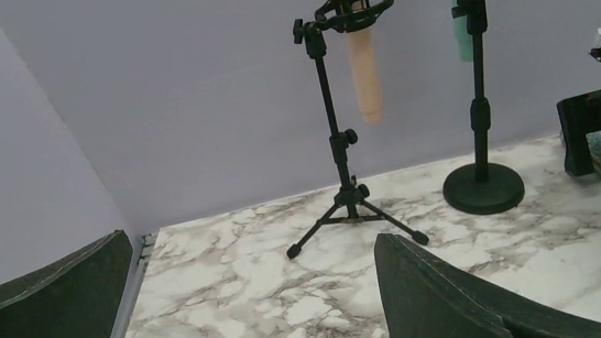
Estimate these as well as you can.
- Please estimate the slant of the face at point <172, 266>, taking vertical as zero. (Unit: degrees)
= 90
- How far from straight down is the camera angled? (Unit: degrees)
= 58
